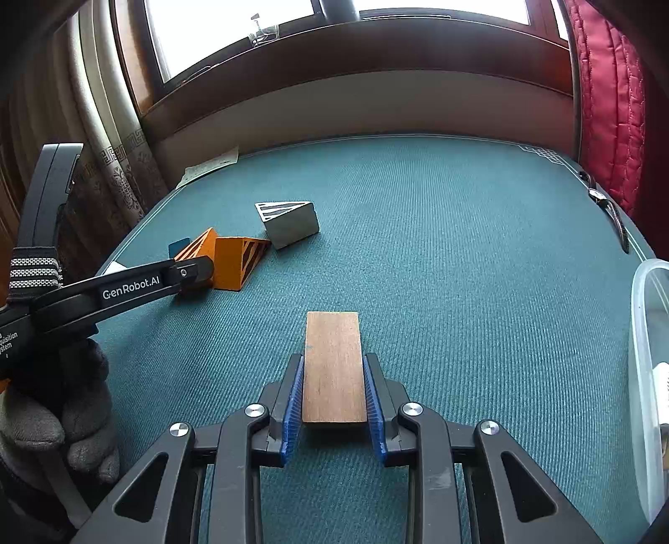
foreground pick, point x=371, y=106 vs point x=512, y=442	point x=512, y=442
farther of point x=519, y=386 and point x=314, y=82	point x=314, y=82
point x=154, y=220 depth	0.35 m
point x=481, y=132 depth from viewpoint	0.35 m
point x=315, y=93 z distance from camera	0.38 m
